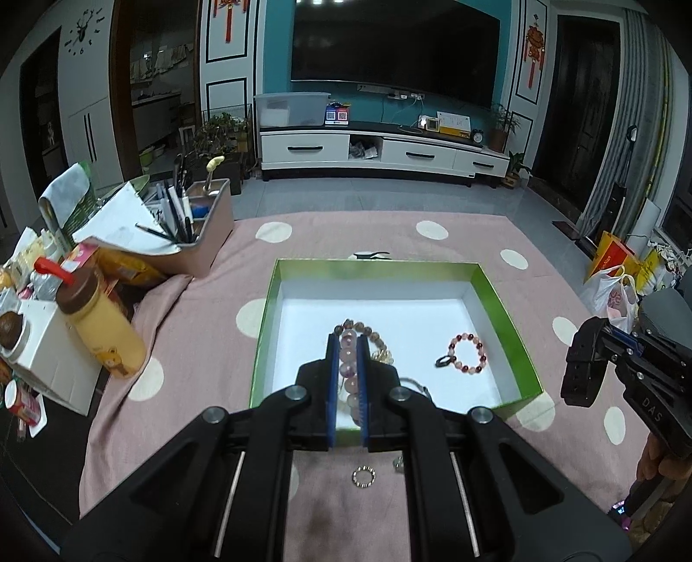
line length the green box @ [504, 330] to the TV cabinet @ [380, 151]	69.6in
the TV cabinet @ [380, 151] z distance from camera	69.4in
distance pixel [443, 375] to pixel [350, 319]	5.6in
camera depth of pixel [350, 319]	13.8in
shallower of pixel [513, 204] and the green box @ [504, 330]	the green box @ [504, 330]
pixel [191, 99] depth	103.1in
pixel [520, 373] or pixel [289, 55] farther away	pixel [289, 55]
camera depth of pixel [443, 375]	11.4in
